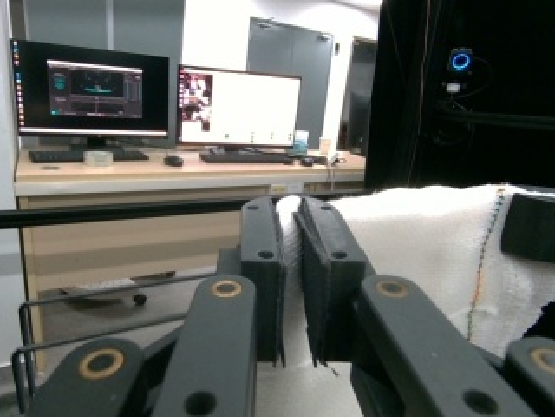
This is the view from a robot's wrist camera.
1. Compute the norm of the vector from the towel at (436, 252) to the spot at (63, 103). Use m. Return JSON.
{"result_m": 1.67}
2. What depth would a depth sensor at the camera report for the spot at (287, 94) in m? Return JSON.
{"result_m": 1.89}
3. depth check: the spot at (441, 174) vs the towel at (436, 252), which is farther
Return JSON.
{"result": "spot at (441, 174)"}
